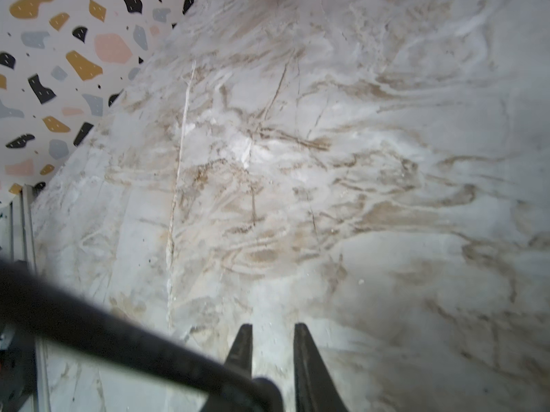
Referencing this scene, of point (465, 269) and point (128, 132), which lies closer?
point (465, 269)

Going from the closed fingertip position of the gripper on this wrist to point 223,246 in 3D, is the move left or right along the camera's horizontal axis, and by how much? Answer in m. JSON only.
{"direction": "left", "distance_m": 0.045}

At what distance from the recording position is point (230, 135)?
0.814ft

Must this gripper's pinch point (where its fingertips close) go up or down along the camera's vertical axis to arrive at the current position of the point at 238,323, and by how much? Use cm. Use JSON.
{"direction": "down", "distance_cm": 3.0}

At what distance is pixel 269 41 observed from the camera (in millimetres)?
283

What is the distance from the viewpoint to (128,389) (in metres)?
0.19

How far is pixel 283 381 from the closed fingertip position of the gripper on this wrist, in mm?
67

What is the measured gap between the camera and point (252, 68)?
0.28m

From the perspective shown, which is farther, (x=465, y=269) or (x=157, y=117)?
(x=157, y=117)

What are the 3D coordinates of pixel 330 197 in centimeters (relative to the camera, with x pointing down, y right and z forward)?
(-0.6, 4.1, 17.3)

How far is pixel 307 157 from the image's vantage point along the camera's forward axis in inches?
7.70

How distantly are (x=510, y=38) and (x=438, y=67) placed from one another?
0.142ft

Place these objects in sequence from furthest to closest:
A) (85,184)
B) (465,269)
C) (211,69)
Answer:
(85,184) > (211,69) > (465,269)

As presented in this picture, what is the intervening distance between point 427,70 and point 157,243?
0.28m

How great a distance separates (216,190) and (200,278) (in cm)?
7.8

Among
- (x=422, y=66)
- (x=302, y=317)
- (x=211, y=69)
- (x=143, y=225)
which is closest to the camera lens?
(x=302, y=317)

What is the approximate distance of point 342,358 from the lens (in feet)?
0.44

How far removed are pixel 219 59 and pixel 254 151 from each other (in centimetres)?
17.9

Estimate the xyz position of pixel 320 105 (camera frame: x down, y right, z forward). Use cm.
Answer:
(-8.6, 4.2, 21.1)

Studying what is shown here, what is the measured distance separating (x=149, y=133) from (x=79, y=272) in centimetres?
18.6

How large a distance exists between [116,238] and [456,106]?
13.47 inches

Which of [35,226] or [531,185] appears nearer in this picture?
[531,185]

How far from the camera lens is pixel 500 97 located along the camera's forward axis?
0.15m

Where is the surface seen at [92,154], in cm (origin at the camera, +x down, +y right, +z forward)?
(-8.0, -30.6, 38.4)

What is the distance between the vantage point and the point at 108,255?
263 millimetres

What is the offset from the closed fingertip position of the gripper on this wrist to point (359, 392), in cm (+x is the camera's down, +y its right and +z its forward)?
(4.3, 4.5, 2.9)

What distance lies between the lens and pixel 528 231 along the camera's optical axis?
120mm
